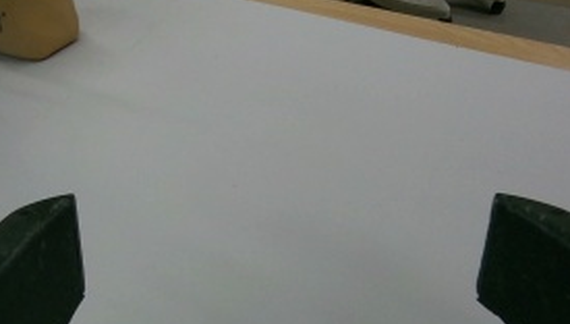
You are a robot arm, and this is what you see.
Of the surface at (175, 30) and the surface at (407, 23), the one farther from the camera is the surface at (407, 23).
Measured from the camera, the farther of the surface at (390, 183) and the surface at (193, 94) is the surface at (193, 94).
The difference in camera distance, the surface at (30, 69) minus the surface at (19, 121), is 2.0 in.
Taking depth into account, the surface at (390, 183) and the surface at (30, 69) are 10.9 in apart.
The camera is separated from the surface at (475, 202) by 9.9 in.
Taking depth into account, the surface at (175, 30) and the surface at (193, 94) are 4.2 in apart.
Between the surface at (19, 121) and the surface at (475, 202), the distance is 11.1 in.
